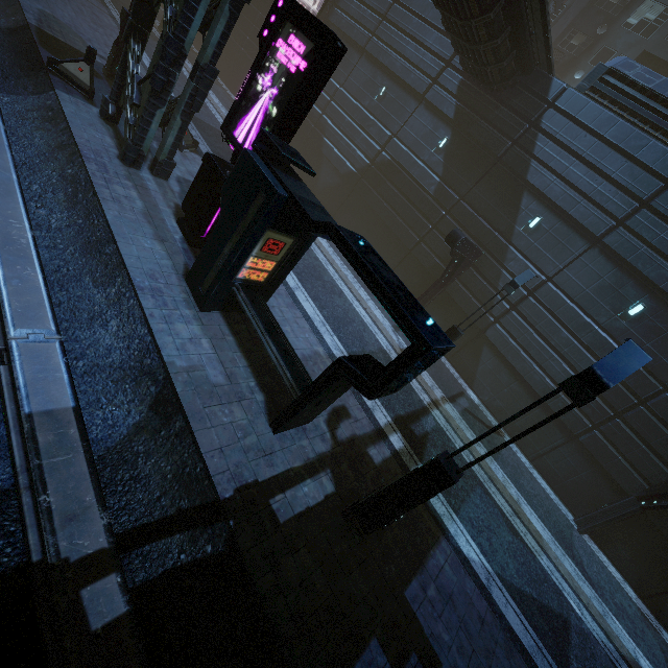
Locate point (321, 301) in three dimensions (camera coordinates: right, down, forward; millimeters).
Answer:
(-456, -1250, 12695)

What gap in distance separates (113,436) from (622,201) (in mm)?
18761

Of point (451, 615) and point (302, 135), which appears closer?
point (451, 615)

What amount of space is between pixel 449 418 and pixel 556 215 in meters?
10.4

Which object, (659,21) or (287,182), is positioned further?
(659,21)

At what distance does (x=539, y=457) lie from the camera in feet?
50.9

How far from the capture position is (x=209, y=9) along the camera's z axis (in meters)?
9.25

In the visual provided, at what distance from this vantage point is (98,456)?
5.55 meters

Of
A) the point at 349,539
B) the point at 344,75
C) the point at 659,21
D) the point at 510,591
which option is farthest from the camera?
the point at 659,21

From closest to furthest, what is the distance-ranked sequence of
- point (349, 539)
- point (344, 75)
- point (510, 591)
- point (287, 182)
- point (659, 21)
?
point (349, 539)
point (287, 182)
point (510, 591)
point (344, 75)
point (659, 21)

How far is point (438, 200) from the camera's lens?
17984 millimetres

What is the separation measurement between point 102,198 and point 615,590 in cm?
2114

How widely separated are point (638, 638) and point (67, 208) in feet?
70.7

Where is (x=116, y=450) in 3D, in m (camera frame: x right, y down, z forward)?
(-3.71, 1.98, 5.69)

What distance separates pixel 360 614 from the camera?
5574 millimetres

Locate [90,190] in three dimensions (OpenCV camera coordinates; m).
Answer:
(-6.25, -3.68, 8.57)

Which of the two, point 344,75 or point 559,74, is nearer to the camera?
point 344,75

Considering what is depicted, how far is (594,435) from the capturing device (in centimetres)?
1405

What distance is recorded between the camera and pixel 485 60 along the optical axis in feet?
47.1

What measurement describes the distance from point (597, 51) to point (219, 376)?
36.4 meters

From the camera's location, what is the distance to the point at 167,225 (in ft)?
31.0

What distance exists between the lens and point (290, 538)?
5.67 m

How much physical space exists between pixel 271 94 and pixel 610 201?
46.5ft
